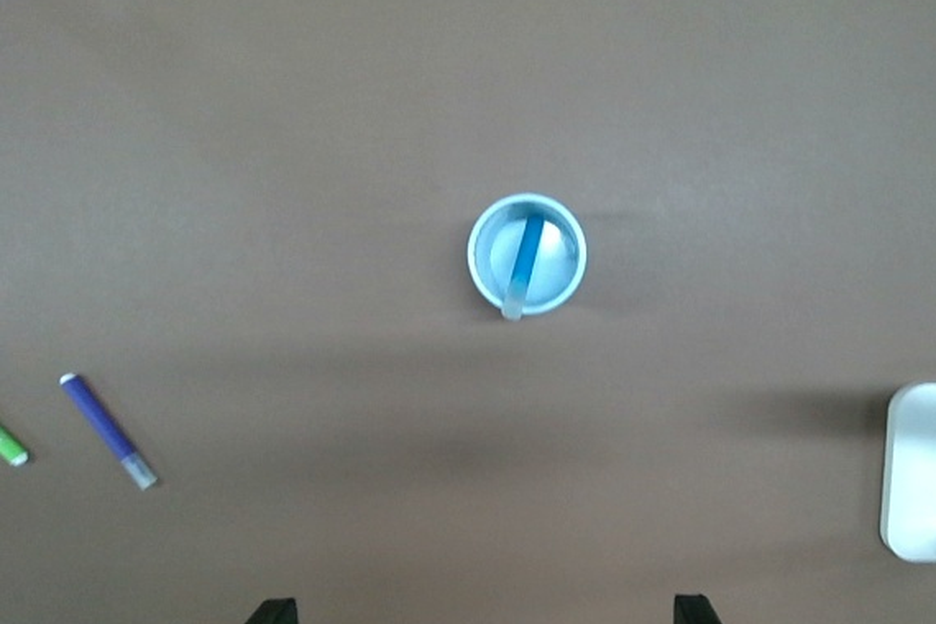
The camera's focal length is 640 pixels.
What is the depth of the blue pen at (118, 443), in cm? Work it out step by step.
True size ≈ 13.1 cm
Edge pixels: (67, 375), (150, 485)
Size in pixels = √((150 - 67)² + (485 - 375)²) = 138 px
Depth = focal length × true size / size in pixels = 640 × 13.1 / 138 = 60.8 cm
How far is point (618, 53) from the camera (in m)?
0.544
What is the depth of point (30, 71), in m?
0.570
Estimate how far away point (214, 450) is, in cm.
62.5
